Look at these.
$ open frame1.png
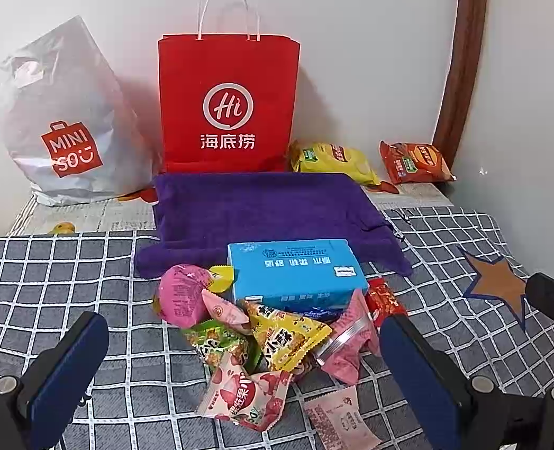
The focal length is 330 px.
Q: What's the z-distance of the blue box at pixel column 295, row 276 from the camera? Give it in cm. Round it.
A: Roughly 36 cm from the viewpoint.
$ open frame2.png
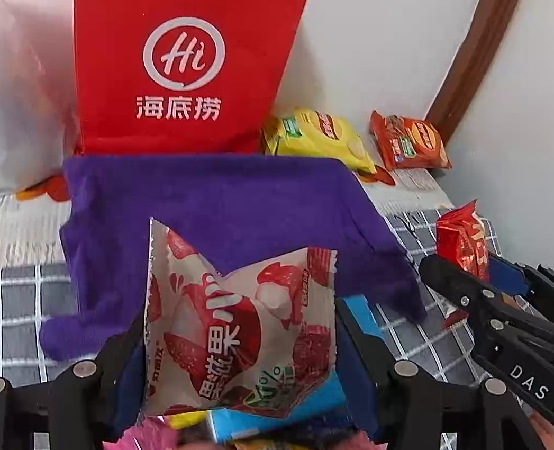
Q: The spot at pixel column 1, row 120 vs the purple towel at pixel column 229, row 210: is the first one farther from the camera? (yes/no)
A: no
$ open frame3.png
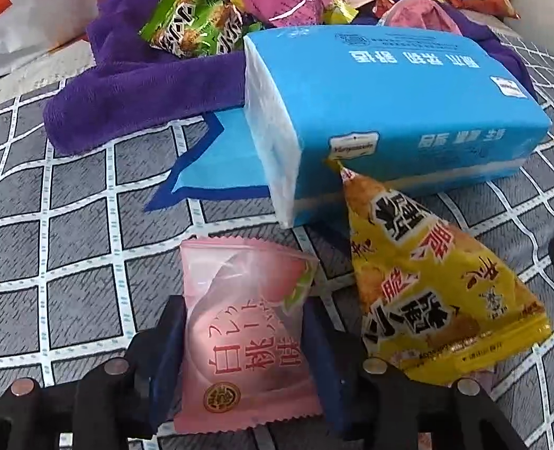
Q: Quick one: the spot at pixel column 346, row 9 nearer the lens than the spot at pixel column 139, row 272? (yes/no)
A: no
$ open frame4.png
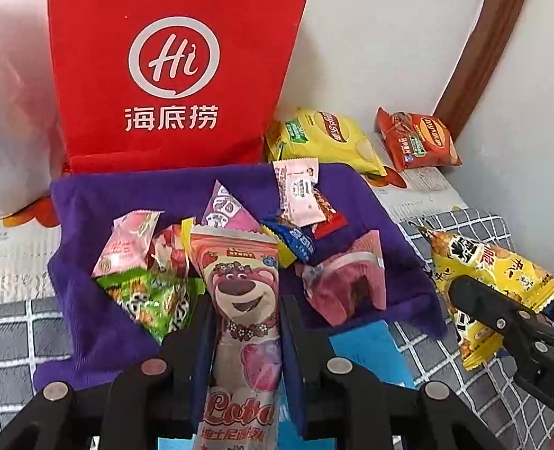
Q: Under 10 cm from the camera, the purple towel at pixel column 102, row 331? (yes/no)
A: no
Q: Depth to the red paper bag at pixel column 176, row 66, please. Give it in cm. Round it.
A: 26 cm or so.
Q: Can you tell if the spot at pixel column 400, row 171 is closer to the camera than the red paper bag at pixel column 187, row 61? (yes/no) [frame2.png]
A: no
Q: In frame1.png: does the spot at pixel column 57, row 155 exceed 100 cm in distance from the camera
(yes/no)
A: no
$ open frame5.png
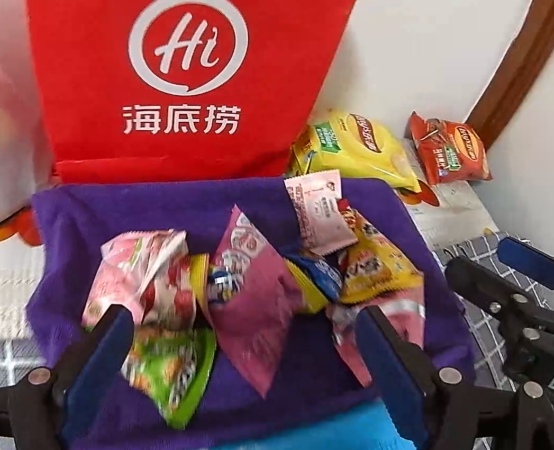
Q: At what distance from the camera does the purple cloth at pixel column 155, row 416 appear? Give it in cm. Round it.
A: 18 cm.
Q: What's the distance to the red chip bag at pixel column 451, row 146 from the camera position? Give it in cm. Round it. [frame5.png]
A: It's roughly 47 cm from the lens.
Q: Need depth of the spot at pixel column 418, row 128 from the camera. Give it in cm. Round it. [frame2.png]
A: Roughly 60 cm from the viewpoint.
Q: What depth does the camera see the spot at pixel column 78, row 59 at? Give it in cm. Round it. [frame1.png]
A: Estimated at 36 cm.
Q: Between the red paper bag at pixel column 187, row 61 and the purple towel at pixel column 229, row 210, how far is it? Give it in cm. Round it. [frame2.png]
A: It comes to 17 cm.
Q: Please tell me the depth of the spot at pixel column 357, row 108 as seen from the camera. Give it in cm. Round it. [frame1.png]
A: Approximately 71 cm.
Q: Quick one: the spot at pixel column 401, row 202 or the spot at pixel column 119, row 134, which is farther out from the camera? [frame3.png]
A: The spot at pixel column 119, row 134 is more distant.
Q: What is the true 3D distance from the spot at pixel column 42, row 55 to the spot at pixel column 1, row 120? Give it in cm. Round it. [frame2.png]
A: Roughly 15 cm in a straight line.
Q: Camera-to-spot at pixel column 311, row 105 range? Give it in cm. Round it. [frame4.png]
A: It's about 51 cm away.
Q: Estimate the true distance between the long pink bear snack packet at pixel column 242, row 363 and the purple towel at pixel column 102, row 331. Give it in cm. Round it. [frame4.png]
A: Roughly 17 cm.
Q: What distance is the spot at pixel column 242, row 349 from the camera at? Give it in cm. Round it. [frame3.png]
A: Roughly 10 cm from the viewpoint.
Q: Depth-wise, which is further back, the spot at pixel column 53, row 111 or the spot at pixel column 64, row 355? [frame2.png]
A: The spot at pixel column 53, row 111, by depth.
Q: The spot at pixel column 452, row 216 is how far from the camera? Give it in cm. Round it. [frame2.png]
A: Maybe 17 cm.
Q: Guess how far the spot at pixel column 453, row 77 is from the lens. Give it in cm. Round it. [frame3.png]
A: It's roughly 12 cm from the lens.
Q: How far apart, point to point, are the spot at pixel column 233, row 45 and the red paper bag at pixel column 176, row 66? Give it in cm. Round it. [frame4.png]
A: That's roughly 6 cm.
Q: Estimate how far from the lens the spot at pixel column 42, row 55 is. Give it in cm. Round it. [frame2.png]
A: It's 30 cm away.
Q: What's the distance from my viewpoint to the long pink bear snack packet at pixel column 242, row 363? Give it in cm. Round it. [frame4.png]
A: 9 cm.
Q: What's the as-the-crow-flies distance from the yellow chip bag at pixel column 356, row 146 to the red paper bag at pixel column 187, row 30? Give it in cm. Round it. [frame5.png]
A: Roughly 25 cm in a straight line.
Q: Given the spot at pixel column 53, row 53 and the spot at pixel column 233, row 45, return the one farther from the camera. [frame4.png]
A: Probably the spot at pixel column 233, row 45.
